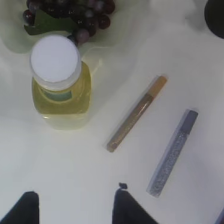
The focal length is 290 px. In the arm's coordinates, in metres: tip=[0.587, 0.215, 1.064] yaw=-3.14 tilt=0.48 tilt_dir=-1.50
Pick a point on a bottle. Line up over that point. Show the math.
Bottle: at (59, 78)
Spot straight below the gripper: (80, 180)
Gap right in the image: about -0.016 m
Gap up in the image: about 0.085 m
Image right, in the arm's axes = (cos(yaw), sin(yaw)) = (cos(-3.14), sin(-3.14)) = (-1.000, -0.002)
Image up, in the arm's axes = (-sin(yaw), cos(yaw)) = (0.002, -1.000)
Move = gap right * image right + gap up * image up = -0.016 * (-1.000, -0.002) + 0.085 * (0.002, -1.000) = (0.016, -0.085) m
Goal = tip + move = (0.587, 0.215) + (0.016, -0.085) = (0.603, 0.130) m
Distance to move = sqrt(0.016^2 + (-0.085)^2) = 0.086 m
Lined up before the move (within 0.02 m)? 0.086 >= 0.02, so no
